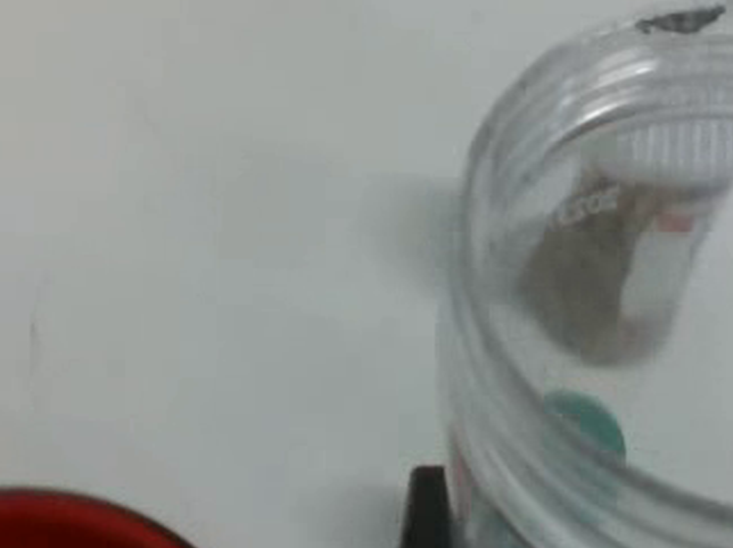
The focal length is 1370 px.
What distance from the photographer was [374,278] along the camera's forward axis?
0.548m

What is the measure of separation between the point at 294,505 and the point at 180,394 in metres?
0.063

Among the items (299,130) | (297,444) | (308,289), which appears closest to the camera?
(297,444)

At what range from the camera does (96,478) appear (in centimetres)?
48.4

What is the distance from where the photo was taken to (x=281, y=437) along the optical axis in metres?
0.499

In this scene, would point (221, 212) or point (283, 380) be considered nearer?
point (283, 380)

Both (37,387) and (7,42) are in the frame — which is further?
(7,42)

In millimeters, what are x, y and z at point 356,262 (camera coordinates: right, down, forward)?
(-4, -5, 553)

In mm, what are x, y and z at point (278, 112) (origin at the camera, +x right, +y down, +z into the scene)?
(-37, -69, 602)

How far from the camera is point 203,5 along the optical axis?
64.0cm

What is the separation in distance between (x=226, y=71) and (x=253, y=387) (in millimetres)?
167

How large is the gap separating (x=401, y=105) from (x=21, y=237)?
6.78 inches

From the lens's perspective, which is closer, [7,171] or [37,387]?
[37,387]

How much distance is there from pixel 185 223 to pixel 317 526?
147 millimetres

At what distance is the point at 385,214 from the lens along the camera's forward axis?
1.868 feet

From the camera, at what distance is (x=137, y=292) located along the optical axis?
1.760 ft

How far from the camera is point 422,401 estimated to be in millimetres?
513

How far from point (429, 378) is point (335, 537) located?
0.252 ft

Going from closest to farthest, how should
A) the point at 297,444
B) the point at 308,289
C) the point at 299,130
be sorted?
the point at 297,444, the point at 308,289, the point at 299,130

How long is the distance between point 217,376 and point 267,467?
0.043m

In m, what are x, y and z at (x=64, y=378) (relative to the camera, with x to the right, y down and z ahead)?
(-0.110, 0.039, 0.509)

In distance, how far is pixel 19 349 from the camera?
0.517 meters

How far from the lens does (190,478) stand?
19.14 inches
